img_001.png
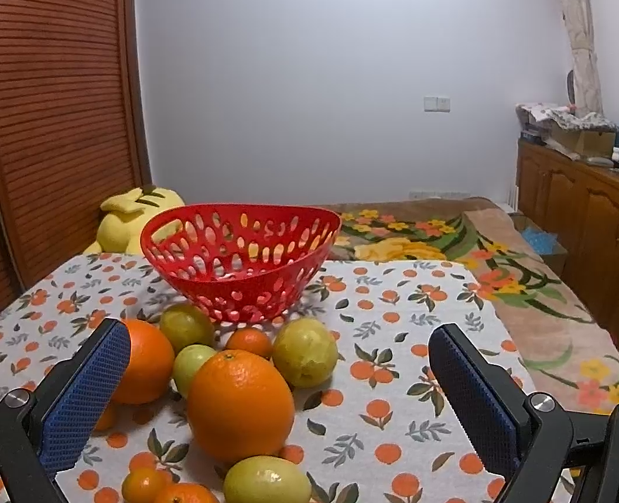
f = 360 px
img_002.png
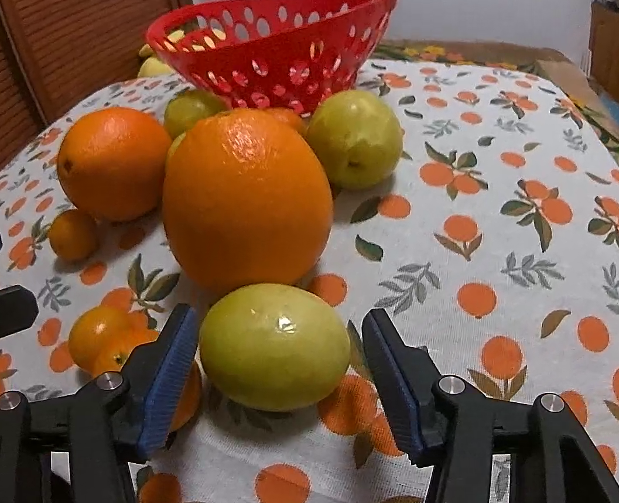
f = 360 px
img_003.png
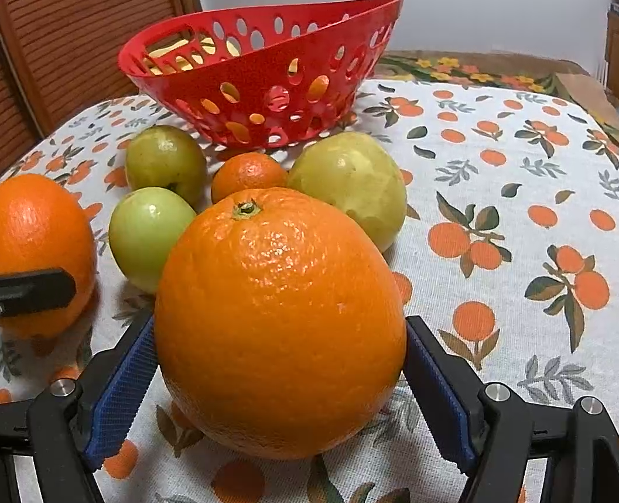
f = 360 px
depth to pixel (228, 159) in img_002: 0.129 m
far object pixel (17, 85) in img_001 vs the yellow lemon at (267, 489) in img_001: pixel (17, 85) in img_001
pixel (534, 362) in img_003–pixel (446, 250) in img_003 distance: 0.078 m
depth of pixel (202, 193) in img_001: 2.447 m
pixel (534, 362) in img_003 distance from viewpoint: 0.132 m
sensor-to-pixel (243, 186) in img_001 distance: 2.394 m
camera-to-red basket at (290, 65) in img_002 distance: 0.238 m
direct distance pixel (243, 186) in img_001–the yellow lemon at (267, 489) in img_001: 2.326 m
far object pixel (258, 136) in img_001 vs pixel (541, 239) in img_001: pixel (258, 136) in img_001
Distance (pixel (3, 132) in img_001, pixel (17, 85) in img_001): 0.146 m
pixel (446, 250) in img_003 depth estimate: 0.185 m
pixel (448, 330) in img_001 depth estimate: 0.106 m
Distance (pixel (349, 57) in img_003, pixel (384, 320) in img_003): 0.178 m
